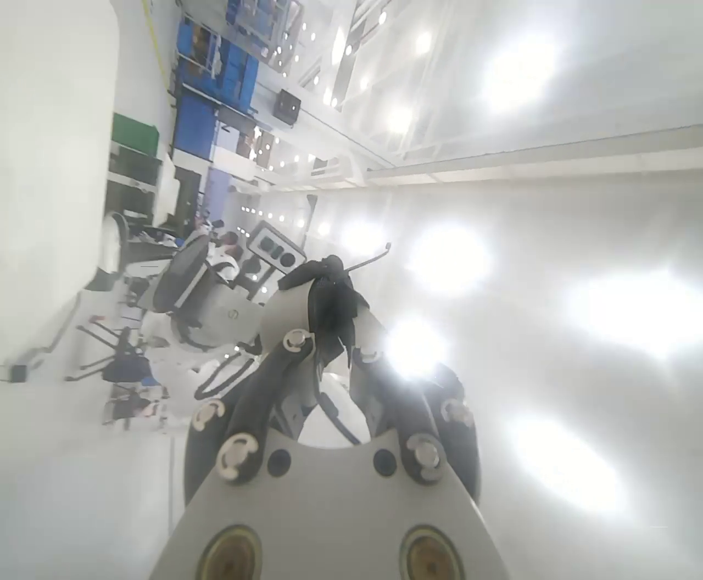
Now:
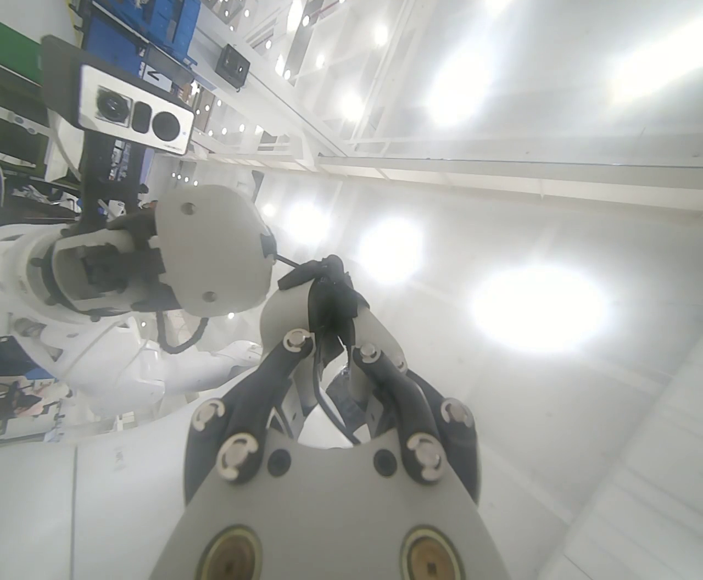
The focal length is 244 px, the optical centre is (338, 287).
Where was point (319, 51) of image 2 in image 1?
[363, 75]
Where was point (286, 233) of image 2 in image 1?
[340, 248]
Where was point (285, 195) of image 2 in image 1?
[337, 213]
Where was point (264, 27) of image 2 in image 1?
[312, 66]
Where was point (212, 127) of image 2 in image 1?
[272, 162]
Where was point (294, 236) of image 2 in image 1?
[348, 250]
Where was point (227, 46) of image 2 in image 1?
[281, 91]
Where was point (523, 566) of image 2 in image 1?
out of view
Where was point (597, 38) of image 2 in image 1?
out of view
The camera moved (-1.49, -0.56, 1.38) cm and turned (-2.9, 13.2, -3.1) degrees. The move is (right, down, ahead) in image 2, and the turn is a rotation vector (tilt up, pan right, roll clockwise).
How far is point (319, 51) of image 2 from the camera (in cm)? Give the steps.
Match in image 1: (363, 75)
Lens distortion: small
With the camera's turn undone = (363, 75) rotated by (2.9, -13.2, 3.1) degrees = (319, 53)
Disparity in y = 53 - 51 = 2 px, too small to triangulate
Depth ≈ 446.2 cm
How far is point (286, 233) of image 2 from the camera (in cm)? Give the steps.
Match in image 1: (340, 248)
Lens distortion: small
With the camera's turn undone = (340, 248) rotated by (2.9, -13.2, 3.1) degrees = (285, 233)
Disparity in x = 285 - 286 = -1 px, too small to triangulate
Depth ≈ 448.5 cm
